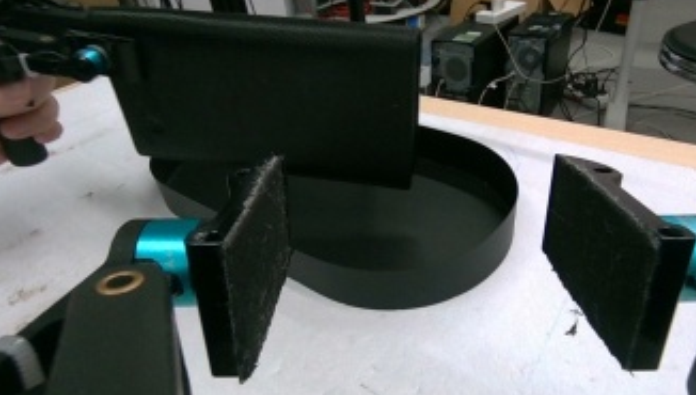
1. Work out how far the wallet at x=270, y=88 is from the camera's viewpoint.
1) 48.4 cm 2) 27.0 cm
2)
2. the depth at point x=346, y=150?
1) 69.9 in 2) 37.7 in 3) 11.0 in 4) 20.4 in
3)
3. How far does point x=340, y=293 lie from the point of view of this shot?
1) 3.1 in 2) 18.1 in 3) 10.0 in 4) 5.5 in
3)
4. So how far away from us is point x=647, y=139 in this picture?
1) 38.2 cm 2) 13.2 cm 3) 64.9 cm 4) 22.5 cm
1)
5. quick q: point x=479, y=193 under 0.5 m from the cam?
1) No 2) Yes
2)
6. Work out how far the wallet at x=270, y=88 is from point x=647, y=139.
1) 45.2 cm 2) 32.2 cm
2)
